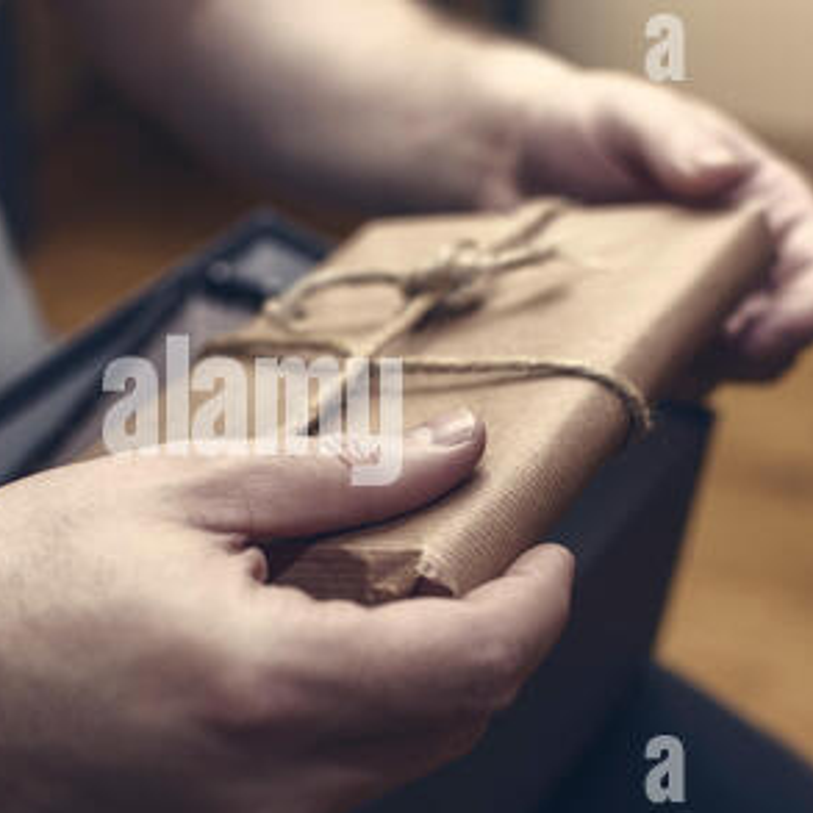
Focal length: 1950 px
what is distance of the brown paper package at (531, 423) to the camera Estimated at 443 mm.
